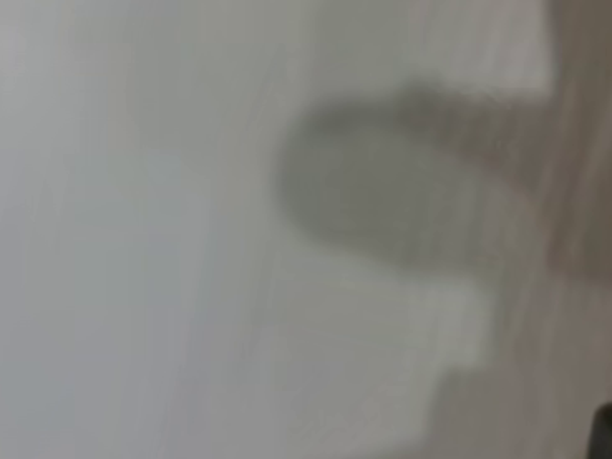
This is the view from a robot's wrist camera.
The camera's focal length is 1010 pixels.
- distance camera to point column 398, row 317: 18.2 centimetres
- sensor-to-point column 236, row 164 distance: 18.5 centimetres
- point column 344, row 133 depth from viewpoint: 18.1 centimetres
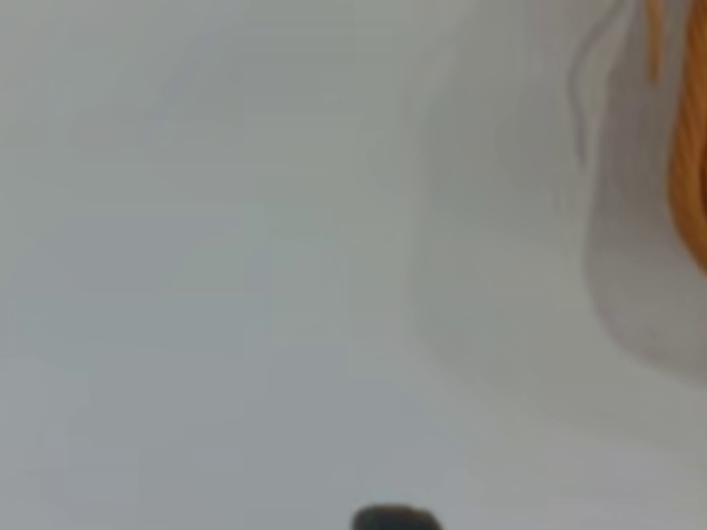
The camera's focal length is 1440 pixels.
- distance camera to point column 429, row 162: 51.5 centimetres
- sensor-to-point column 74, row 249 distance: 50.7 centimetres
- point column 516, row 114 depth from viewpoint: 51.9 centimetres
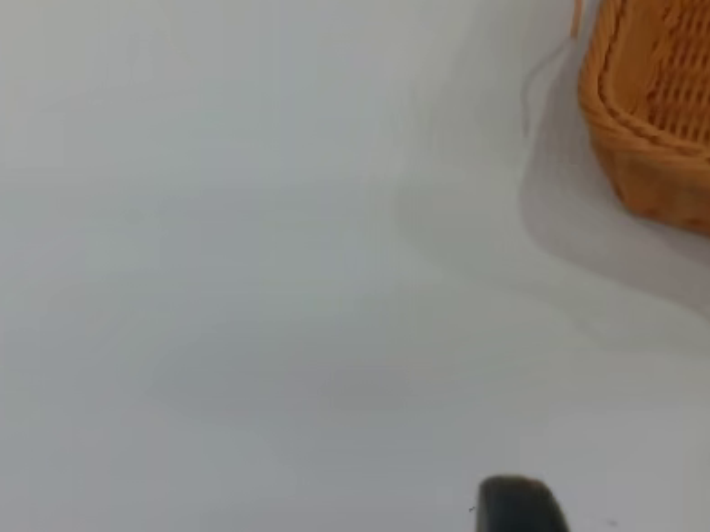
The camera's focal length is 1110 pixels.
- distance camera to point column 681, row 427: 49.8 centimetres
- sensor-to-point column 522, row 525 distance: 11.1 centimetres
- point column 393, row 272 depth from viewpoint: 53.5 centimetres
